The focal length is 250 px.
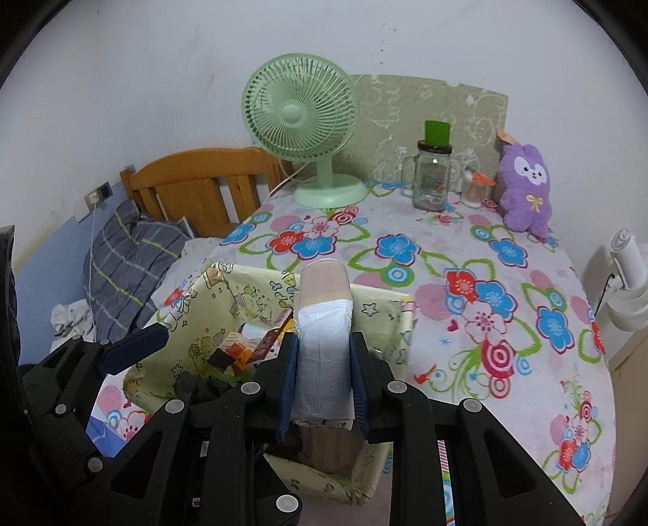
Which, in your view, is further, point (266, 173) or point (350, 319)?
point (266, 173)

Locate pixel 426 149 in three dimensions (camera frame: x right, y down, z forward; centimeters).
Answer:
(19.7, -24.1, 39.6)

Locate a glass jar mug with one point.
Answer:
(431, 178)

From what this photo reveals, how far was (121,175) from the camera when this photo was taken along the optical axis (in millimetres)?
878

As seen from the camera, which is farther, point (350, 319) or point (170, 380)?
point (170, 380)

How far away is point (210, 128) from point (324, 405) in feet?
2.763

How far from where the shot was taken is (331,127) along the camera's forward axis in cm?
36.6

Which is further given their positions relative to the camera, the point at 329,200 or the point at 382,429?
the point at 329,200

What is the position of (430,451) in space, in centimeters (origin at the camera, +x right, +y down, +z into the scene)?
(2.8, 4.5, 4.9)

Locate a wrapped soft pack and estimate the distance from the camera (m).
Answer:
(322, 332), 0.118 m

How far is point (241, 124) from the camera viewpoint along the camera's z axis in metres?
0.604

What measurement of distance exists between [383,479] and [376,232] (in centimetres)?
37.3

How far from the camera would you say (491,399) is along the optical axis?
0.633ft

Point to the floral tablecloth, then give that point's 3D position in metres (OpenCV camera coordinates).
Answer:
(506, 283), at (0.282, 0.010, 0.305)

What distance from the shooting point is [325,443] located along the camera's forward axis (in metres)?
0.153

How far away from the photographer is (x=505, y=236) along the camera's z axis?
15.46 inches

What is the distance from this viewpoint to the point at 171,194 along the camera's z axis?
2.830 ft

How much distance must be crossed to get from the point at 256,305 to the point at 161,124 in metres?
0.922

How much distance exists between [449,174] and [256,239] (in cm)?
39.9

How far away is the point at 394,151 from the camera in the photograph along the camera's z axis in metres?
0.546

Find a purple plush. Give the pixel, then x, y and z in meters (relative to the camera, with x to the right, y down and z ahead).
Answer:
(527, 190), at (0.423, -0.179, 0.361)
